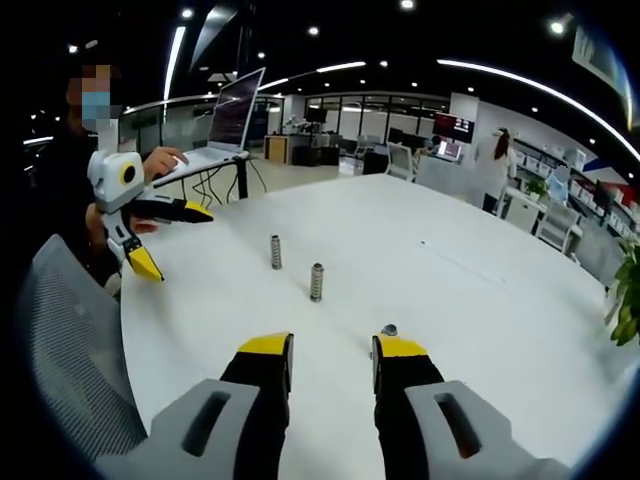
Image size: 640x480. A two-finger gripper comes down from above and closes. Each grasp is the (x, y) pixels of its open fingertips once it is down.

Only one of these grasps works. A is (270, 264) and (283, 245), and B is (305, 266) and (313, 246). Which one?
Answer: A

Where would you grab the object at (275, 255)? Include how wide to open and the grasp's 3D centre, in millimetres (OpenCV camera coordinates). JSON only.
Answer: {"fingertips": [[265, 254], [286, 253]], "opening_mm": 35, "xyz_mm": [-85, 16, 334]}

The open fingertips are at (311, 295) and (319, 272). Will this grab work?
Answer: Yes

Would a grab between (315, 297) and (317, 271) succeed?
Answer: Yes

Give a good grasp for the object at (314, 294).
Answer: [[298, 290], [334, 278]]

